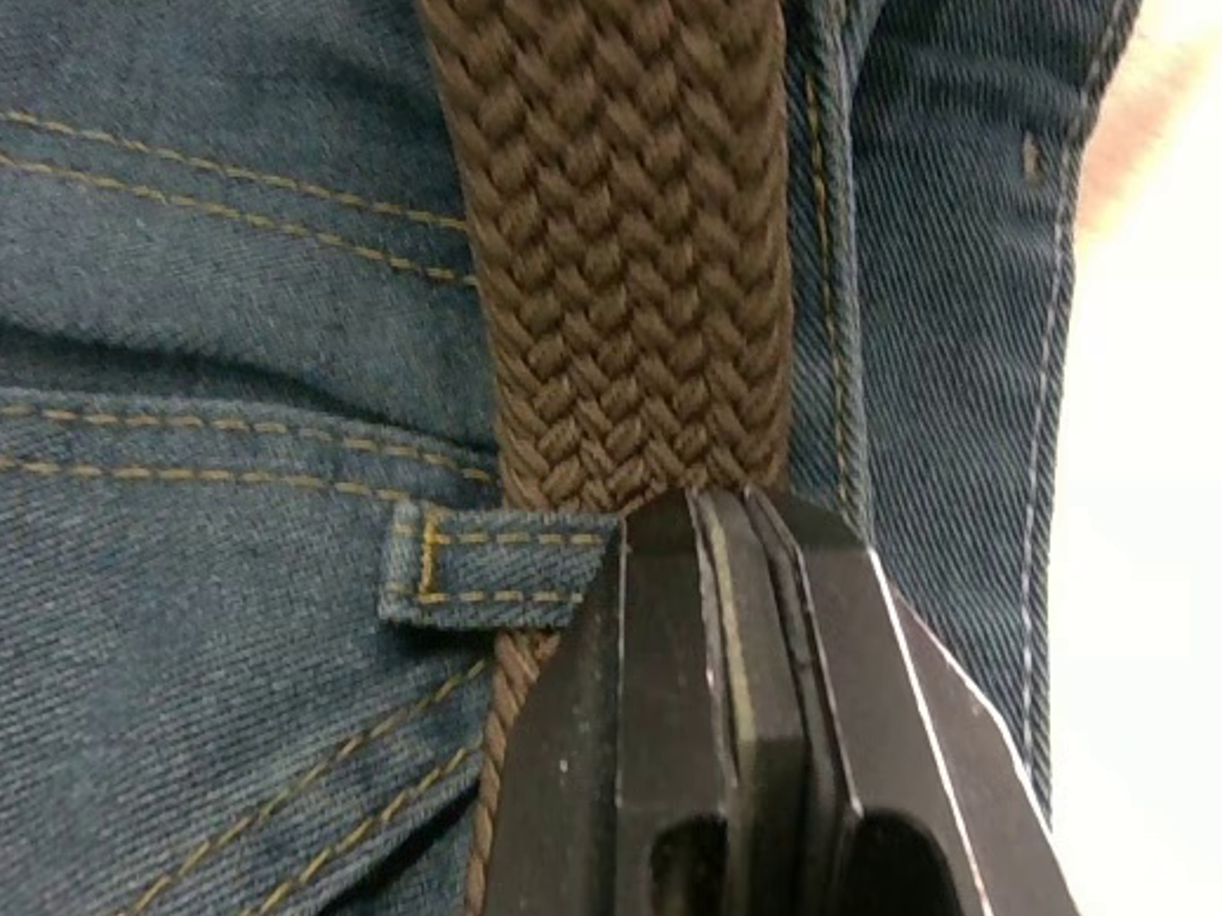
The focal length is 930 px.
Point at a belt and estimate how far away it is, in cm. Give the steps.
Location: (596, 187)
Opposite edges: (467, 209), (785, 201)
Apparent span = √((785 − 467)² + (209 − 201)²) = 318 px
Real span ≈ 2.8 cm
Distance from the camera = focal length × real span / apparent span = 930 × 2.8 / 318 = 8.2 cm
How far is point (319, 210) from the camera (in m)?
0.098
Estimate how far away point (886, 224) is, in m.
0.110
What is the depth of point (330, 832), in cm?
8.2
